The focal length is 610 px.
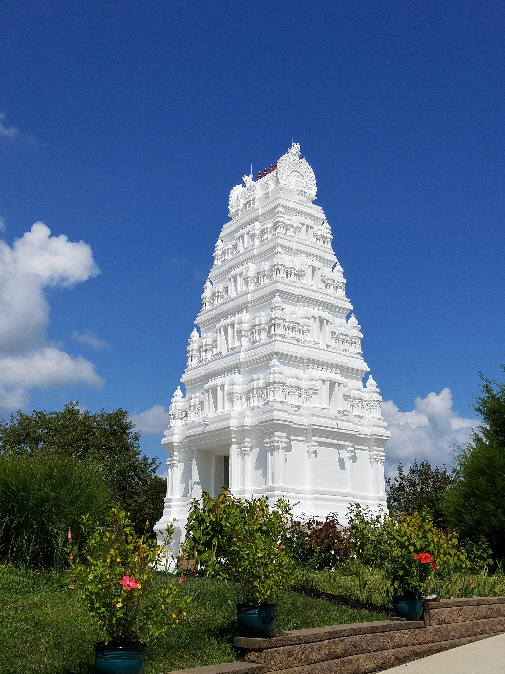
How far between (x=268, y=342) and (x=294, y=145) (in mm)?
12053

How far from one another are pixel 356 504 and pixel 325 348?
9.95 metres

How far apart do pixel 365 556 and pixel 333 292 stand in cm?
1643

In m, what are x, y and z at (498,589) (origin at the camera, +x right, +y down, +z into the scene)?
(5.41, 5.54, 13.38)

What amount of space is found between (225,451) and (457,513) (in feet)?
37.8

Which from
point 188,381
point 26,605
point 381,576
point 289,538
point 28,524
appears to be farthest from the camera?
point 188,381

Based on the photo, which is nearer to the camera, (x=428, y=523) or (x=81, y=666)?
(x=81, y=666)

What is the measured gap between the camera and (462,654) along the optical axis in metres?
9.63

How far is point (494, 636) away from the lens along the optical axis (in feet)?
37.0

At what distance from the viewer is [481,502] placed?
17406mm

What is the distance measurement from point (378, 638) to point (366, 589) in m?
3.71

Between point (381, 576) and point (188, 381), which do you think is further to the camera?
point (188, 381)

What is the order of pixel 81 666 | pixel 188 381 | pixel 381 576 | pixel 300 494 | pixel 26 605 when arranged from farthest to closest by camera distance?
pixel 188 381 > pixel 300 494 > pixel 381 576 > pixel 26 605 > pixel 81 666

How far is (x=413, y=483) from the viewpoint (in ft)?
125

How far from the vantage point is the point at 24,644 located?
6895 millimetres

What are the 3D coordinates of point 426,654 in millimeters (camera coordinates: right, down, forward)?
(2796, 5097, 9789)

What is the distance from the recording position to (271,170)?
32344mm

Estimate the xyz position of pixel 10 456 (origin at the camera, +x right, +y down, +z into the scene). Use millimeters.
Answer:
(-4474, 2219, 11289)

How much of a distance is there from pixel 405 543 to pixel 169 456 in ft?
62.1

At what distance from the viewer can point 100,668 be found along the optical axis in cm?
570

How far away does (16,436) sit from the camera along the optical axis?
3622 centimetres

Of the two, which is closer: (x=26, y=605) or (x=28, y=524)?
(x=26, y=605)

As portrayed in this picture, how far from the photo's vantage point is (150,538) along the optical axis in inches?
277
